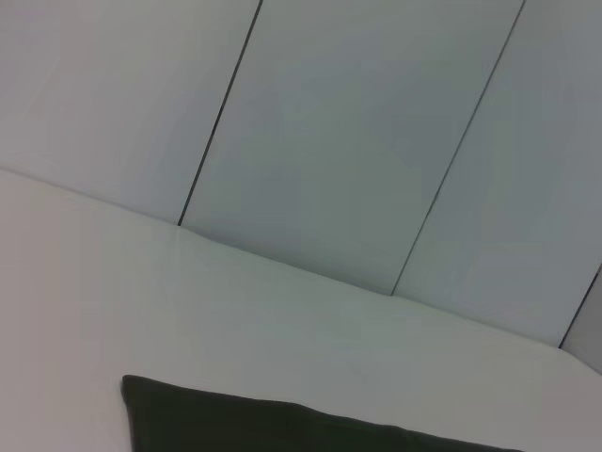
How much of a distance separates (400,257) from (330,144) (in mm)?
232

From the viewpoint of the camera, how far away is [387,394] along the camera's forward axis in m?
0.57

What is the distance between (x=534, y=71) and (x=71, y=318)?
0.81m

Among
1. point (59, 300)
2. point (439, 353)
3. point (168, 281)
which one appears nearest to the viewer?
point (59, 300)

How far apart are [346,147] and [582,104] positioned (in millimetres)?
410

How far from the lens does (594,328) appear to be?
1043 millimetres

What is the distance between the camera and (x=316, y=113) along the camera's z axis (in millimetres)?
890

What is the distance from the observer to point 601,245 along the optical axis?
104.9 cm

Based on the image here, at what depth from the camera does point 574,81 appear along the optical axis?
37.65 inches

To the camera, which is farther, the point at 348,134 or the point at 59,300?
the point at 348,134

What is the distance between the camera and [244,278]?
2.488 ft

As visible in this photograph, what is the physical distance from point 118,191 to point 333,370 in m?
0.45

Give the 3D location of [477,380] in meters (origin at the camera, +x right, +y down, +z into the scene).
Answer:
(0.228, 0.189, 0.721)

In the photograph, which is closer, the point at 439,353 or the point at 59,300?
the point at 59,300

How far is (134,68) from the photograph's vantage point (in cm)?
80.9

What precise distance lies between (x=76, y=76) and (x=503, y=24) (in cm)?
65.3

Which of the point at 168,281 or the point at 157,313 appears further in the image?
the point at 168,281

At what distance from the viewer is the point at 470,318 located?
1031 mm

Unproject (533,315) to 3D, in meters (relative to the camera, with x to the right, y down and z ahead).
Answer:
(0.439, 0.158, 1.061)

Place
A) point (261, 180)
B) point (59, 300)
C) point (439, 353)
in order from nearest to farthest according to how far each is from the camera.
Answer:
point (59, 300)
point (439, 353)
point (261, 180)

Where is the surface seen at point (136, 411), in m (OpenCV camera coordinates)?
(-0.103, 0.119, 0.379)

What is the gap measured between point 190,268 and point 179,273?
0.04 meters

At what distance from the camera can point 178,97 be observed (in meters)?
0.83
